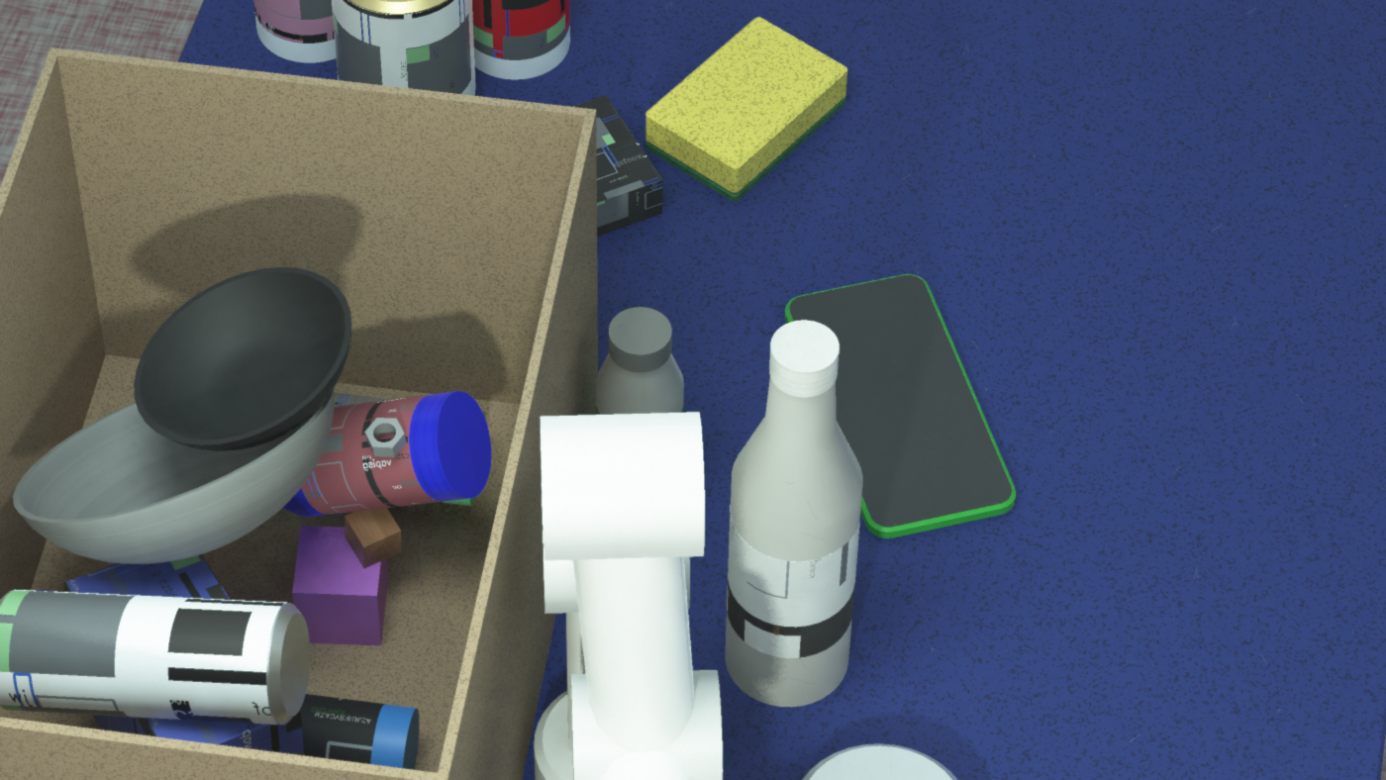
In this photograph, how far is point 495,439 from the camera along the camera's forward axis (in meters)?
1.901

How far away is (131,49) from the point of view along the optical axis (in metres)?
2.968

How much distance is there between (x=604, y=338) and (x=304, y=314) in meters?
0.256

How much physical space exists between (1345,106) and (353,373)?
1.873 ft

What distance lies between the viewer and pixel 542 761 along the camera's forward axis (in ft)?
5.709

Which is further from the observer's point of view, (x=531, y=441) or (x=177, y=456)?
(x=177, y=456)

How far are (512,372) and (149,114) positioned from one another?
0.767ft

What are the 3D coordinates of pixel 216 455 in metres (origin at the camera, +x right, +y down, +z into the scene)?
(-0.224, 0.031, 1.770)

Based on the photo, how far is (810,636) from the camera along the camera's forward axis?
176.1 cm

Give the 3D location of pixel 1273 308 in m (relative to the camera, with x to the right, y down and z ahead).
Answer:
(0.304, -0.043, 1.970)

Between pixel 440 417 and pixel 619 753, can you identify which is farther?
pixel 440 417

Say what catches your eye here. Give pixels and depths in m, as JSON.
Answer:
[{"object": "bowl", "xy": [155, 472], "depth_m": 1.769}, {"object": "cube", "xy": [372, 536], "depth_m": 1.785}]

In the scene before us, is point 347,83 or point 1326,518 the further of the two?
point 1326,518

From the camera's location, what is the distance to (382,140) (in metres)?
1.779

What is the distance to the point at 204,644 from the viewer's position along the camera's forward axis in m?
1.615

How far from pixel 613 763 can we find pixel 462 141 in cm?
34.4

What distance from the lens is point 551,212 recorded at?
180.1 cm

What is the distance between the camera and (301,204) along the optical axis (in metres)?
1.823
